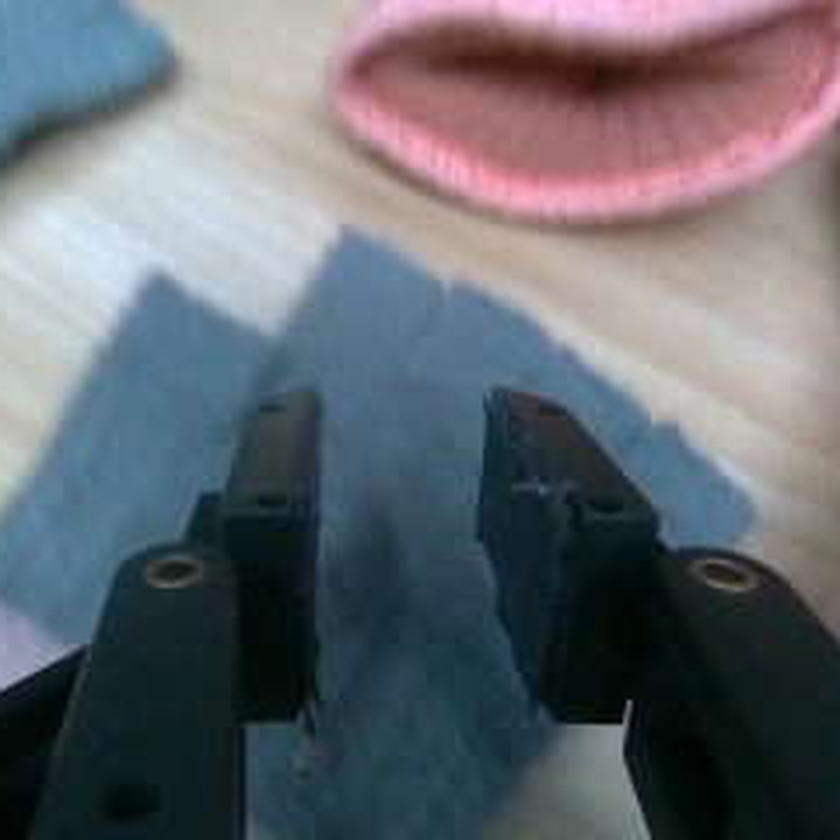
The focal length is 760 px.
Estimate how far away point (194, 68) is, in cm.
18.8
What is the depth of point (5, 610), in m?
0.121
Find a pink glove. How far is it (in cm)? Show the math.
Position in the image: (600, 110)
Edge pixels: (341, 112), (838, 112)
Size in pixels = 838 - 341 = 497 px
Physical size ≈ 9.7 cm
Depth = focal length * physical size / size in pixels = 760 * 9.7 / 497 = 14.8 cm
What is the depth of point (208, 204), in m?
0.170
